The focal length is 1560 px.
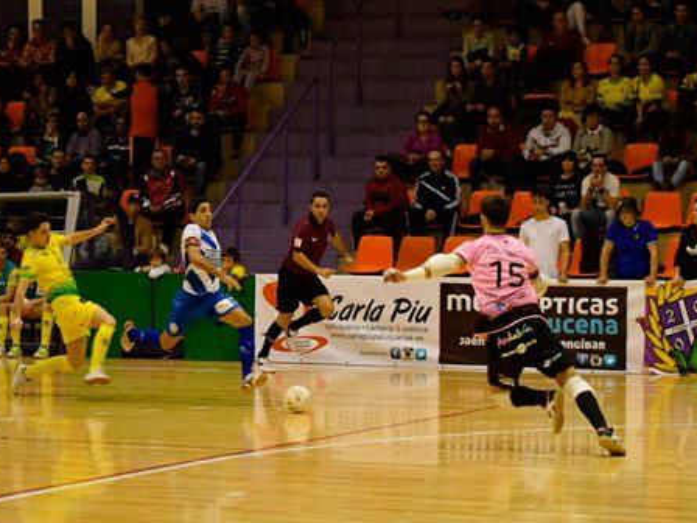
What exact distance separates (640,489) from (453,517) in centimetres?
165

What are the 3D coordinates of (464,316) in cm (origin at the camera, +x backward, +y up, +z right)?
(-2038, -72, 151)

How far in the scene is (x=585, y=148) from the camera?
2258 centimetres

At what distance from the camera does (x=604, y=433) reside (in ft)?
36.1

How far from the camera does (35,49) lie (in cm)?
2846

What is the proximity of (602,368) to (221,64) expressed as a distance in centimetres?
976

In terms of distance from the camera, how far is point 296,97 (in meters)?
26.5

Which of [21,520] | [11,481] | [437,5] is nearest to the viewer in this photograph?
[21,520]

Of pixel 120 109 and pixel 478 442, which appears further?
pixel 120 109

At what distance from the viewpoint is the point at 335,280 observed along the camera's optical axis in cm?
2105

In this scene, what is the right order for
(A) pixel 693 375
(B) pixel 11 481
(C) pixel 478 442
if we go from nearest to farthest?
1. (B) pixel 11 481
2. (C) pixel 478 442
3. (A) pixel 693 375

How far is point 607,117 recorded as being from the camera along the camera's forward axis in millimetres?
23174

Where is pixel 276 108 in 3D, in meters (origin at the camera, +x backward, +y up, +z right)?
(-26.65, 2.62, -1.24)

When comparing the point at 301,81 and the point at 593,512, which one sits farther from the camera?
the point at 301,81

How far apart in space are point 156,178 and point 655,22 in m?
7.99

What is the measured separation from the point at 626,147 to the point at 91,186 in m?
8.28

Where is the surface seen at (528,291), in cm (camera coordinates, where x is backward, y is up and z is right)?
(-1150, -22, 132)

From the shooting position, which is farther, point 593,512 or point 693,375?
point 693,375

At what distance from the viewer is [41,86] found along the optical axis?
27.8m

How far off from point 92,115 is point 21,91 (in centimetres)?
233

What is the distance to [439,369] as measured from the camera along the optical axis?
2027 centimetres

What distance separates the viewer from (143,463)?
34.3ft

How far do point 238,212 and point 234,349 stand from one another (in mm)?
2558
